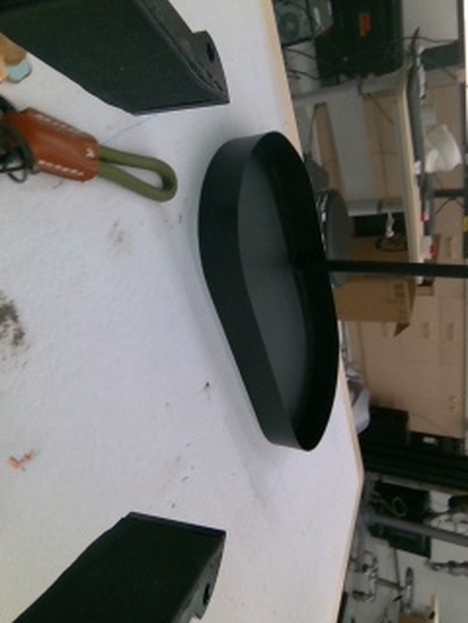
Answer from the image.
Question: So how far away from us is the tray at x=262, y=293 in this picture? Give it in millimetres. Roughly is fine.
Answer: 368 millimetres

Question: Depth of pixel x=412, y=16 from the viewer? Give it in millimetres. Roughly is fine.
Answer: 2433 millimetres

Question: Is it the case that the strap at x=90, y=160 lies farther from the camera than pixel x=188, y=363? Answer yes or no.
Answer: no

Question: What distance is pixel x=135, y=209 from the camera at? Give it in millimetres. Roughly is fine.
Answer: 222 millimetres

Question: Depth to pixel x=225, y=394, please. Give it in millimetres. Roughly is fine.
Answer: 319 millimetres

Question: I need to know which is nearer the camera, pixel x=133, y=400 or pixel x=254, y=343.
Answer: pixel x=133, y=400

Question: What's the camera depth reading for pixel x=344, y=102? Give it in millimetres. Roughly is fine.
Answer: 1705 millimetres

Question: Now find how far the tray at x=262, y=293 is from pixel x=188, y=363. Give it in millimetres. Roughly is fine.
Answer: 118 millimetres

